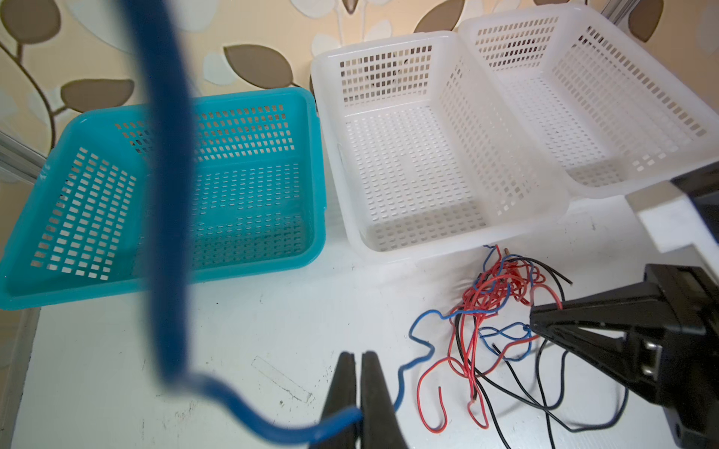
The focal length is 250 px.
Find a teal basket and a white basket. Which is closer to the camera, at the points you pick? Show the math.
Teal basket: pixel (73, 250), depth ≈ 32.4 cm
White basket: pixel (445, 183), depth ≈ 41.8 cm
Compare the depths: 32.4 < 41.8
Closer to the camera: teal basket
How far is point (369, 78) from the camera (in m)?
0.443
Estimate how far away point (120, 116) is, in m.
0.365
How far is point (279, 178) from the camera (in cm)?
43.0
